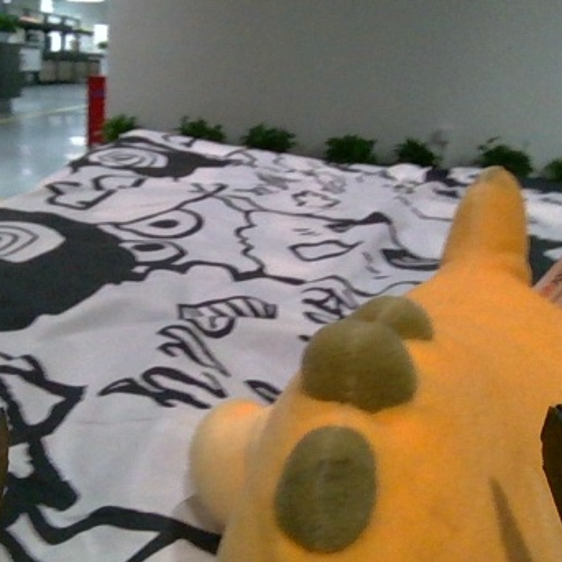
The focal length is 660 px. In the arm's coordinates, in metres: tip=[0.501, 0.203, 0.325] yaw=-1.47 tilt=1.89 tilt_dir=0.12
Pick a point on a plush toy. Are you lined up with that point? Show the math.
Plush toy: pixel (383, 506)
Going straight down, the gripper lands at: (257, 532)
Gap right in the image ≈ 0.021 m
Gap up in the image ≈ 0.004 m
Image right, in the arm's axes = (cos(yaw), sin(yaw)) = (cos(-1.47), sin(-1.47)) = (0.101, -0.995)
Image up, in the arm's axes = (-sin(yaw), cos(yaw)) = (0.995, 0.101)
Move = gap right × image right + gap up × image up = 0.021 × (0.101, -0.995) + 0.004 × (0.995, 0.101) = (0.006, -0.020) m
Goal = tip + move = (0.501, 0.203) + (0.006, -0.020) = (0.507, 0.183) m
Distance to move = √(0.006² + (-0.020)²) = 0.021 m
Lined up (within 0.02 m)? 0.021 ≥ 0.02, so no
